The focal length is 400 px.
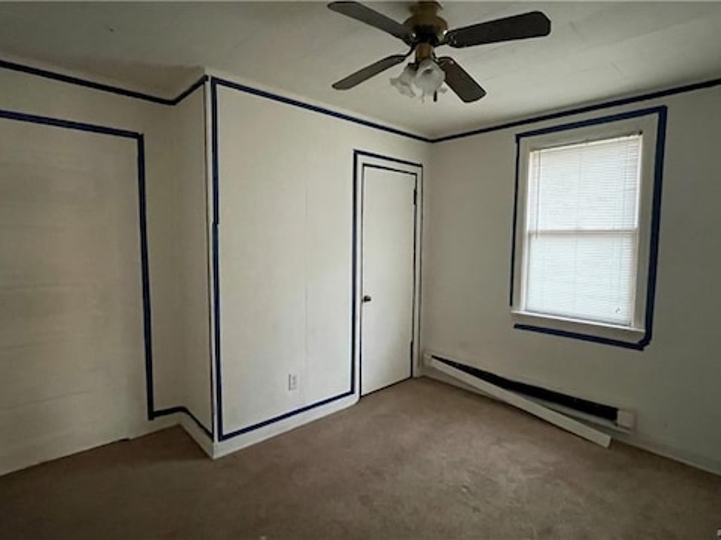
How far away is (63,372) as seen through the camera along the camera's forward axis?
263 centimetres

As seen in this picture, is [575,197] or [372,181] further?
[372,181]

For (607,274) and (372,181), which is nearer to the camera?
(607,274)

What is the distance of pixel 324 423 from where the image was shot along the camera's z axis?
3.03 metres

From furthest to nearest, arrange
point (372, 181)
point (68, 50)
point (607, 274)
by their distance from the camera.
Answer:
1. point (372, 181)
2. point (607, 274)
3. point (68, 50)

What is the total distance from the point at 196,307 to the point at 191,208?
25.5 inches

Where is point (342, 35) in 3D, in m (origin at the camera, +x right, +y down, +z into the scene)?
(-0.08, -1.12, 1.94)

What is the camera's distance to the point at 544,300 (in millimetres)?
3049

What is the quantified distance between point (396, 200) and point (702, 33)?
228 cm

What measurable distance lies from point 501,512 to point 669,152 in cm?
232

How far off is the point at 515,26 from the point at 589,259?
193cm

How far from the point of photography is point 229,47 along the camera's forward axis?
2149 millimetres

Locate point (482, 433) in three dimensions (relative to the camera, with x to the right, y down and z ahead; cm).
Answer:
(87, 116, 279)

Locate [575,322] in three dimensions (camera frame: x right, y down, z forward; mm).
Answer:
(1577, 384, 2810)

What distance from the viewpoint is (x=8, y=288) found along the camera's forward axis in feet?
8.00

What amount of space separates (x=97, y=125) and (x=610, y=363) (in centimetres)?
367

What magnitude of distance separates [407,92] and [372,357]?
7.81ft

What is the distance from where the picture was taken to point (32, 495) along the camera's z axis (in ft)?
7.50

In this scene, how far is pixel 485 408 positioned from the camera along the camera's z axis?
320 centimetres

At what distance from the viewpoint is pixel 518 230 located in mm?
3142

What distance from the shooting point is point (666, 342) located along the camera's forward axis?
2401 millimetres

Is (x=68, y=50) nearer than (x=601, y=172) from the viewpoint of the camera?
Yes

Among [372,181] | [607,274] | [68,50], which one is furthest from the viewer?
[372,181]
